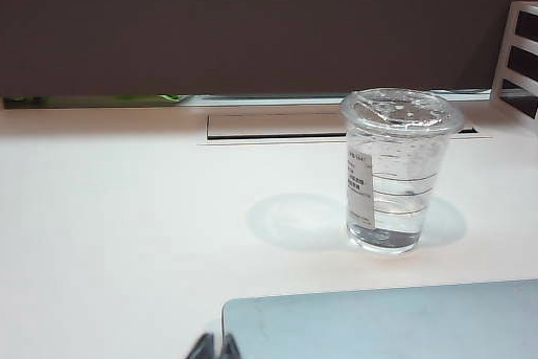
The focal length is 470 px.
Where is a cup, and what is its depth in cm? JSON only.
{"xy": [399, 129], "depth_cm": 34.5}
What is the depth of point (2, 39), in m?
0.672
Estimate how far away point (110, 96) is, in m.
0.741
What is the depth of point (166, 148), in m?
0.599
